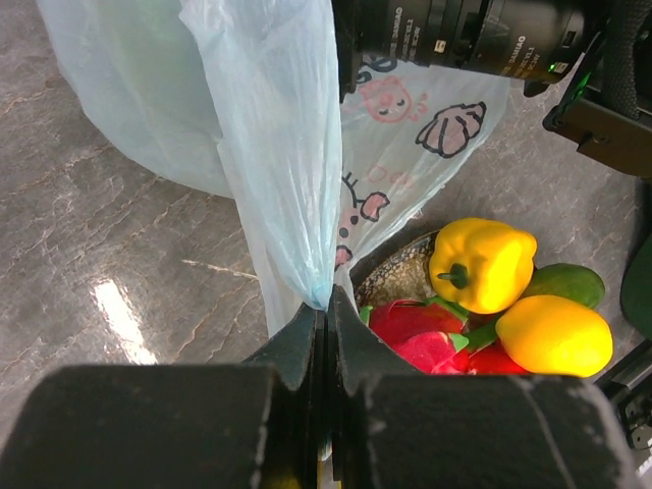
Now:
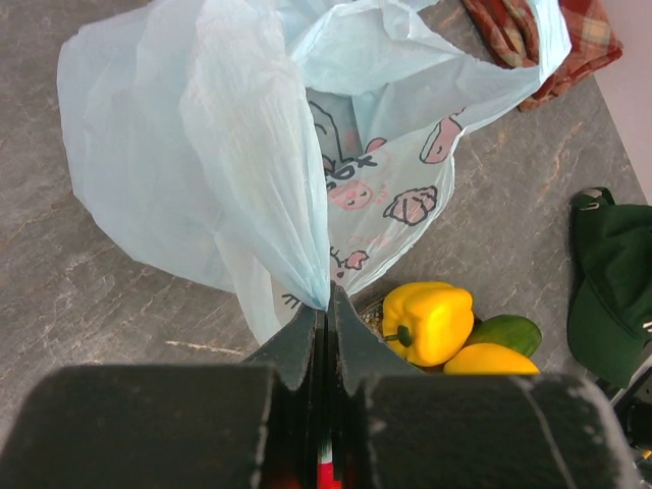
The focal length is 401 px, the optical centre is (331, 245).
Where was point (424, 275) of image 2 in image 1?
[477, 211]
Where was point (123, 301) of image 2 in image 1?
[134, 208]
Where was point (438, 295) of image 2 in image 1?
[507, 235]
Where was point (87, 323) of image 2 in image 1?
[91, 231]
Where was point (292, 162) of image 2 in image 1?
moved
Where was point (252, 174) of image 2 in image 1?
moved
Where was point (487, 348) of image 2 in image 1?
[551, 300]
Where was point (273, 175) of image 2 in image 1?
moved
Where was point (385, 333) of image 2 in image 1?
[433, 271]
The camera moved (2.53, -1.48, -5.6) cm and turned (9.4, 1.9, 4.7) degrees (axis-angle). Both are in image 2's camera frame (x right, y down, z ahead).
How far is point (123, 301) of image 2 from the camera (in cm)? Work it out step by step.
Same point in image 1: (134, 208)
Lens distortion: small
Corrected for the turn = (134, 208) rotated by (-9.4, -1.9, -4.7) degrees = (117, 291)
Disparity in y = 291 - 301 = -10 px
Pixels from centre = 291 - 245 = 46 px
Depth = (focal length · move down - pixels from centre · move ahead) / disparity = (401 · (-1.48) - 46 · (-5.6)) / (-10) = (-593.48 - (-257.6)) / (-10) = -335.88 / (-10) = 33.6 cm
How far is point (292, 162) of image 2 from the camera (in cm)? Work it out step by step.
Same point in image 1: it moved, so can't triangulate
Estimated depth ≈ 12.8 cm
